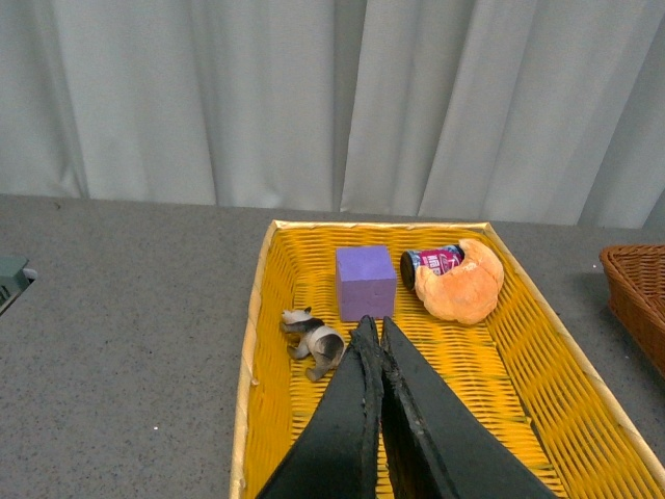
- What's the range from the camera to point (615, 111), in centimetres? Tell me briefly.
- The camera sees point (615, 111) at a depth of 56.5 cm.
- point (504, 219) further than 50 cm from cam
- Yep
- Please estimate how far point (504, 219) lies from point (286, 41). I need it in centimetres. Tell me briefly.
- Measured point to point, point (504, 219) and point (286, 41) are 42.7 cm apart.
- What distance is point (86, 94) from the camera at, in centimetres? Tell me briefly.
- Along the camera's viewing axis, point (86, 94) is 56.4 cm out.
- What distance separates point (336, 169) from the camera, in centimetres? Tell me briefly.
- The z-distance from the camera to point (336, 169) is 62.7 cm.
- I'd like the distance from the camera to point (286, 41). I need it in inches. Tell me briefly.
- In this image, the depth of point (286, 41) is roughly 20.0 in.
